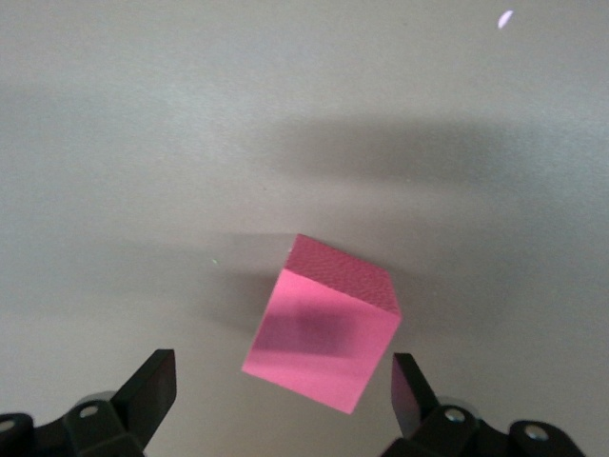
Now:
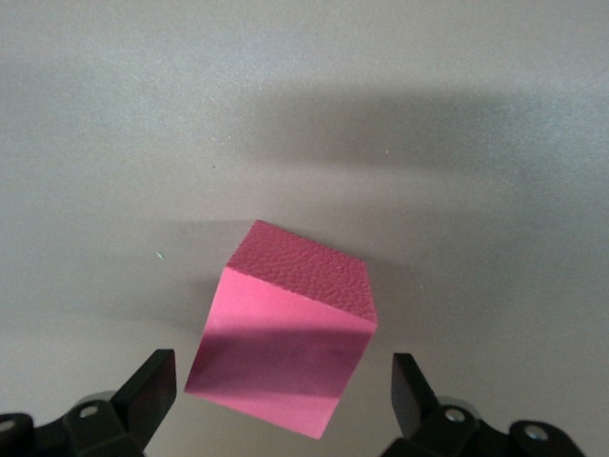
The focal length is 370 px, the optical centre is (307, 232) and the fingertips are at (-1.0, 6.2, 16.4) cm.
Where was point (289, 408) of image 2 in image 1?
[327, 386]
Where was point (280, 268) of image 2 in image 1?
[323, 271]
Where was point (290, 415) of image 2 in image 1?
[327, 392]
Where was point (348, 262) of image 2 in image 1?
[374, 270]
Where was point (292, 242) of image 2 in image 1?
[328, 252]
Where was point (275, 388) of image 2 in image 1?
[316, 369]
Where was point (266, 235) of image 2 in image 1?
[308, 246]
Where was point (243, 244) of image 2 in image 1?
[292, 252]
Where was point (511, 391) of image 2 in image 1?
[513, 390]
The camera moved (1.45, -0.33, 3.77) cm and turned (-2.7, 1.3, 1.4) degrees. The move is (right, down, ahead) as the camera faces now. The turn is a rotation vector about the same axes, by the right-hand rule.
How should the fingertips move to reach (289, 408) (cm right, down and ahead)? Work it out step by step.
In image 1: (327, 386)
Lens distortion: small
Corrected for the turn = (327, 386) rotated by (2.7, -1.3, -1.4) degrees = (322, 365)
Shift in y = 365 - 408 = -43 px
Pixels from centre = 365 - 232 = 133 px
Depth = (focal length · move down - pixels from centre · move ahead) / shift = (370 · (-0.33) - 133 · 3.77) / (-43) = (-122.1 - 501.41) / (-43) = -623.51 / (-43) = 14.5 cm
Right of the camera = (x - centre x) · depth / focal length = (289 - 307) · 14.5 / 370 = -0.7 cm
Down from the camera = (y - centre y) · depth / focal length = (408 - 232) · 14.5 / 370 = 6.9 cm
Offset = (right, down, depth) - fingertips = (-0.7, 6.9, 14.5) - (-1.0, 6.2, 16.4) = (0.3, 0.7, -1.9) cm
Would the fingertips close on that exact spot? yes
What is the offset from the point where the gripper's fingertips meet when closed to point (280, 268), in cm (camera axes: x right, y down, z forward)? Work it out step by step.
In image 1: (323, 271)
Lens distortion: small
Corrected for the turn = (323, 271) rotated by (2.7, -1.3, -1.4) degrees = (315, 253)
Shift in x = 315 - 280 = 35 px
Pixels from centre = 315 - 307 = 8 px
Depth = (focal length · move right - pixels from centre · move ahead) / shift = (370 · 1.45 - 8 · 3.77) / 35 = (536.5 - 30.16) / 35 = 506.34 / 35 = 14.5 cm
Right of the camera = (x - centre x) · depth / focal length = (280 - 307) · 14.5 / 370 = -1.1 cm
Down from the camera = (y - centre y) · depth / focal length = (268 - 232) · 14.5 / 370 = 1.4 cm
Offset = (right, down, depth) - fingertips = (-1.1, 1.4, 14.5) - (-1.0, 6.2, 16.4) = (-0.1, -4.8, -1.9) cm
Would the fingertips close on that exact spot? no
